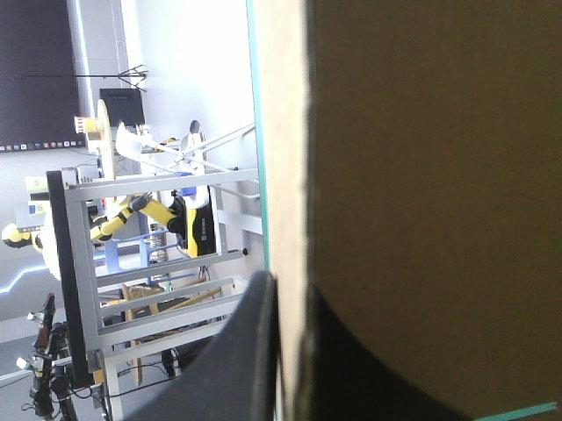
depth reading for the spot at <32, 258> - 464 centimetres.
depth reading for the spot at <234, 375> - 7 centimetres.
depth reading for the spot at <39, 134> - 458 centimetres.
depth reading for the spot at <205, 106> - 305 centimetres.
depth reading for the spot at <232, 227> - 278 centimetres.
depth reading for the spot at <61, 57> - 454 centimetres.
the spot at <178, 203> distance to camera - 319 centimetres.
estimated 3D distance, the spot at <32, 258> to the spot at <232, 227> - 300 centimetres.
